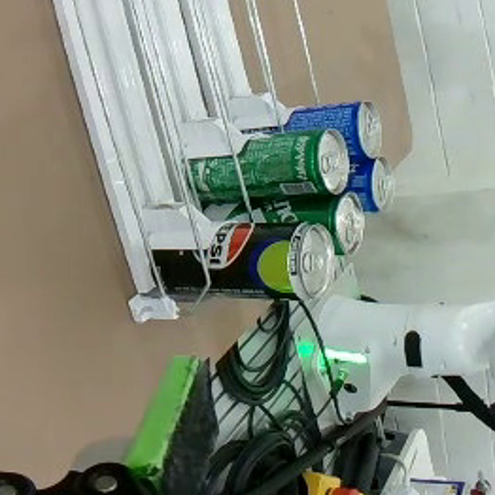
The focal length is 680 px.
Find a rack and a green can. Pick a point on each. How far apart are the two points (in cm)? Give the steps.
Rack: pixel (167, 97), depth ≈ 55.9 cm
Green can: pixel (284, 163), depth ≈ 51.8 cm
Offset across the image ≈ 11.1 cm
Depth offset = 55.9 − 51.8 = 4.1 cm
Total distance = √(offset across the image² + depth offset²) = √(11.1² + 4.1²) = 11.8 cm
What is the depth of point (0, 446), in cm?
39.4
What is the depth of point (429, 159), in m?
2.087
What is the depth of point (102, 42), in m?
0.503
